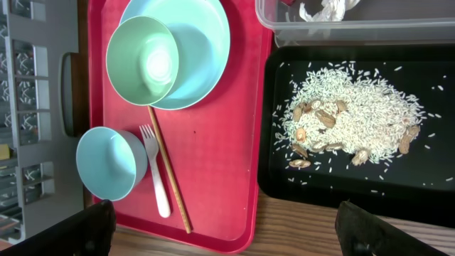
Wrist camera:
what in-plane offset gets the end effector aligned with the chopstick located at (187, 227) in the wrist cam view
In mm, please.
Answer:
63mm left and 234mm down in the end effector's frame.
